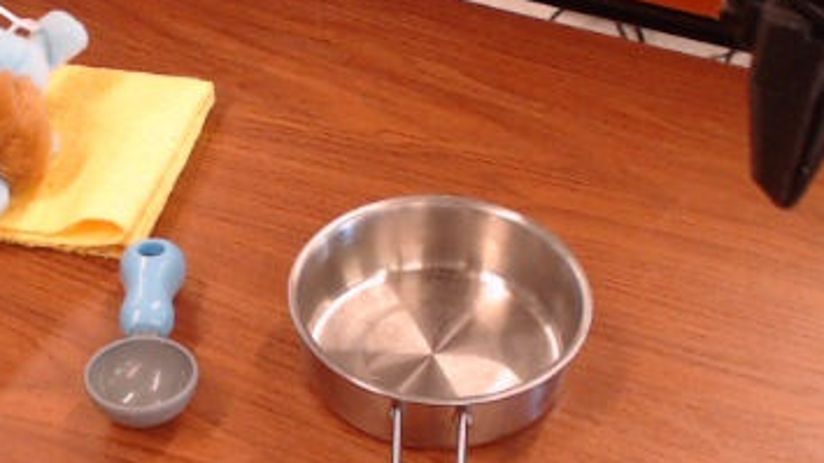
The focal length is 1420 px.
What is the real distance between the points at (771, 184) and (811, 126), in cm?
1.5
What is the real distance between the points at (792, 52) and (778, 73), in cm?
0.6
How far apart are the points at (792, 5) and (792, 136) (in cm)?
3.1
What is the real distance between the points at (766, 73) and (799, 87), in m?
0.007
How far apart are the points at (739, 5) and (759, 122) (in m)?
0.03
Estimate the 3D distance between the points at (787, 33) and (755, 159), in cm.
3.8
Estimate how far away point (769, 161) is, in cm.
30.9
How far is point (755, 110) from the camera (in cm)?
30.0
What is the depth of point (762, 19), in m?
0.28
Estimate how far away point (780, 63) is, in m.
0.29
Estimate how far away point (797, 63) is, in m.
0.28
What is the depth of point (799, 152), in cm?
30.6
